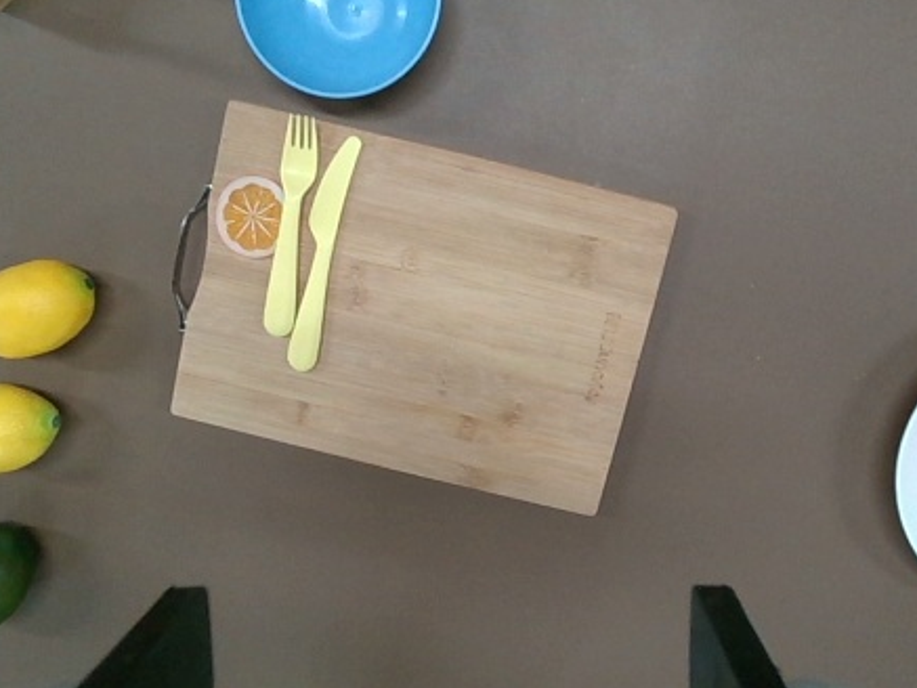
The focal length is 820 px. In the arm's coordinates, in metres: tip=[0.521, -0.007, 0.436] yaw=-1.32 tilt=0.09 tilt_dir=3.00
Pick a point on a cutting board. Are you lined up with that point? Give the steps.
Cutting board: at (494, 286)
Spot straight below the gripper: (510, 281)
Gap right in the image ≈ -0.012 m
Gap up in the image ≈ -0.003 m
Image right, in the arm's axes = (cos(yaw), sin(yaw)) = (cos(-1.32), sin(-1.32)) = (0.248, -0.969)
Image up, in the arm's axes = (-sin(yaw), cos(yaw)) = (0.969, 0.248)
Move = gap right × image right + gap up × image up = -0.012 × (0.248, -0.969) + (-0.003) × (0.969, 0.248) = (-0.006, 0.011) m
Target = tip + move = (0.521, -0.007) + (-0.006, 0.011) = (0.515, 0.004) m
Distance to move = √((-0.006)² + 0.011²) = 0.013 m
Lined up (within 0.02 m)? 0.013 < 0.02, so yes
